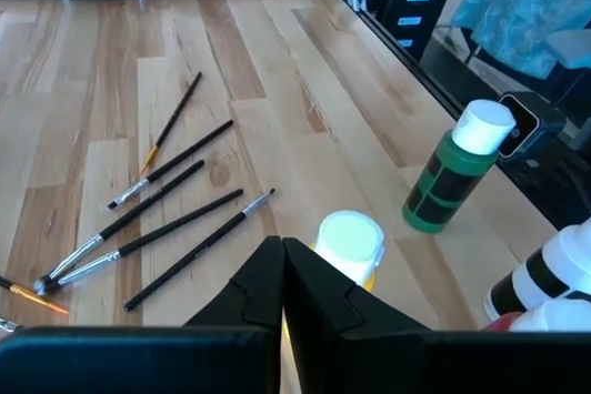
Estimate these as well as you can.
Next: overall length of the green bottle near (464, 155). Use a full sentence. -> The length of the green bottle near (464, 155) is about 3.9 inches.
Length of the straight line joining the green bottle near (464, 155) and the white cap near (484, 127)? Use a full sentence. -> The direct distance between the green bottle near (464, 155) and the white cap near (484, 127) works out to 0.8 inches.
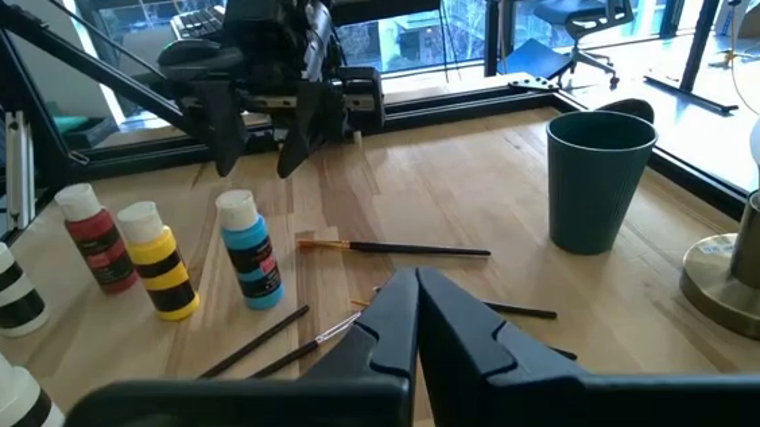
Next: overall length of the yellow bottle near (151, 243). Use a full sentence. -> The length of the yellow bottle near (151, 243) is about 3.9 inches.
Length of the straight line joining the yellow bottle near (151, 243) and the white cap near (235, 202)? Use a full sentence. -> The direct distance between the yellow bottle near (151, 243) and the white cap near (235, 202) works out to 2.8 inches.
